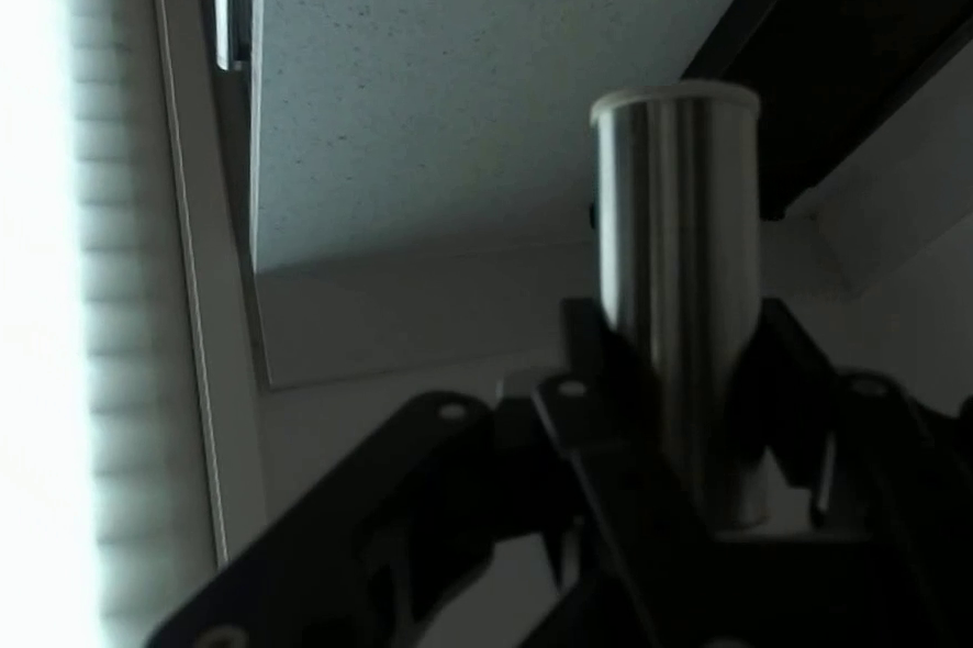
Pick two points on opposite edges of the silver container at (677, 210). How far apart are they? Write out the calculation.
Real span ≈ 2.9 cm
Edge pixels: (600, 305), (761, 304)
Span in the image = √((761 - 600)² + (305 - 304)²) = 161 px
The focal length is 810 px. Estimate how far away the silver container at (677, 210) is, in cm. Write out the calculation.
Depth = focal length · real span / span in the image = 810 · 2.9 / 161 = 14.6 cm
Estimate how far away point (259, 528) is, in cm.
63.7
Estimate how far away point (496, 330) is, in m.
0.75
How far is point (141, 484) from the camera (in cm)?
68.6
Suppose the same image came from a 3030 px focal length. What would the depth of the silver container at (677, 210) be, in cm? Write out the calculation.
Depth = focal length · real span / span in the image = 3030 · 2.9 / 161 = 54.6 cm
